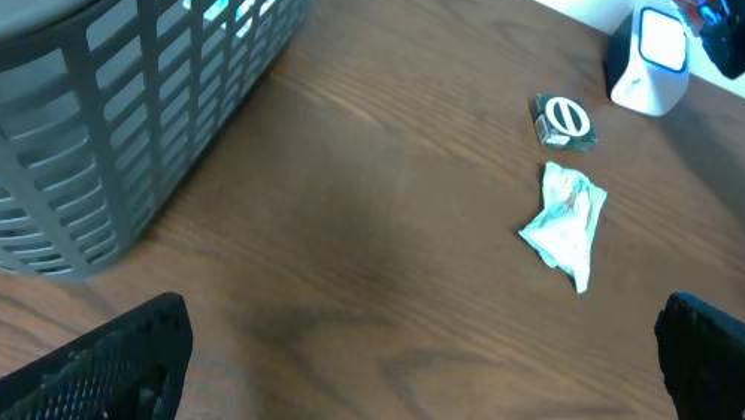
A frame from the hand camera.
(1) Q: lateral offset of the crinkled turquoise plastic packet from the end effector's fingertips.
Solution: Right: 12.5cm
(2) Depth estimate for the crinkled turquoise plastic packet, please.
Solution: 44.4cm
